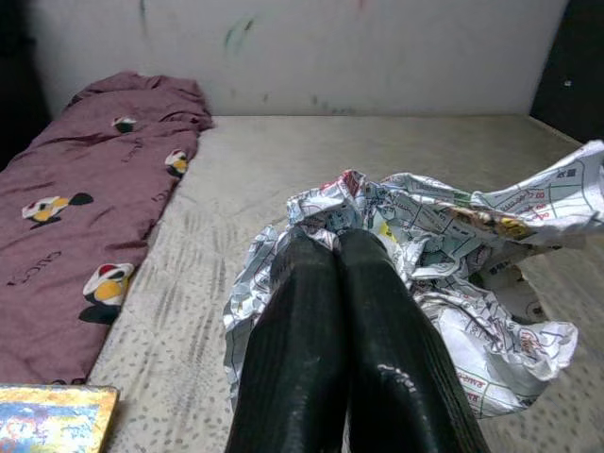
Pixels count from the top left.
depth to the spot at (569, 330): 10 cm
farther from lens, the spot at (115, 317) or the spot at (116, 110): the spot at (116, 110)
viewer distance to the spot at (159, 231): 76 cm
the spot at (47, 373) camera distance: 47 cm
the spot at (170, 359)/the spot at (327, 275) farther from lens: the spot at (170, 359)
